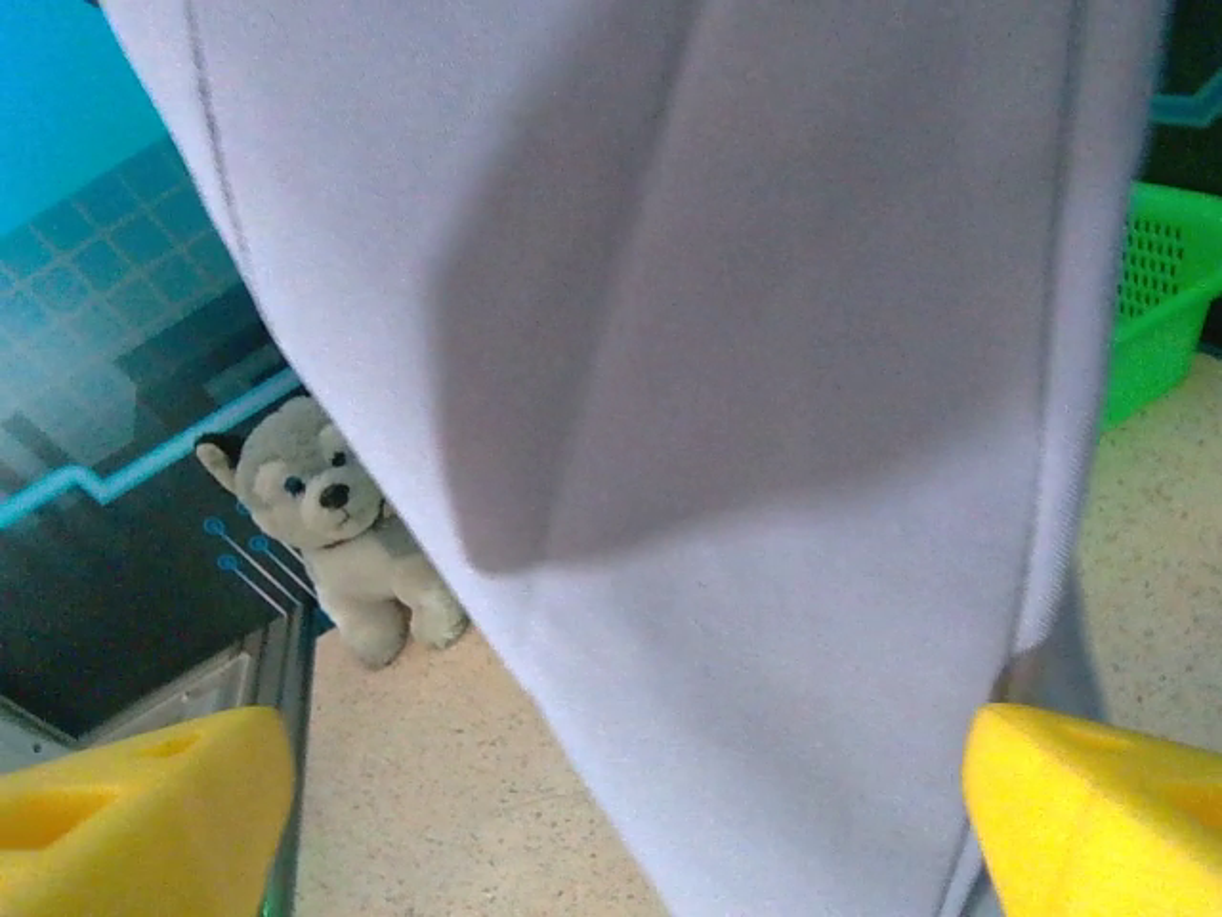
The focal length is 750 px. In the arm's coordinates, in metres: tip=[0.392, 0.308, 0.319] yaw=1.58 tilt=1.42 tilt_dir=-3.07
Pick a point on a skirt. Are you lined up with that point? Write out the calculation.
Skirt: pixel (764, 480)
Where the gripper would land if lowered vertically: below the image
Gap right in the image ~ 0.026 m
Gap up in the image ~ 0.025 m
Image right, in the arm's axes = (cos(yaw), sin(yaw)) = (cos(1.58), sin(1.58)) = (-0.009, 1.000)
Image up, in the arm's axes = (-sin(yaw), cos(yaw)) = (-1.000, -0.009)
Move = gap right * image right + gap up * image up = 0.026 * (-0.009, 1.000) + 0.025 * (-1.000, -0.009) = (-0.025, 0.026) m
Target = tip + move = (0.392, 0.308) + (-0.025, 0.026) = (0.367, 0.334) m
Distance to move = sqrt((-0.025)**2 + 0.026**2) = 0.036 m
Lined up (within 0.02 m)? 0.036 >= 0.02, so no
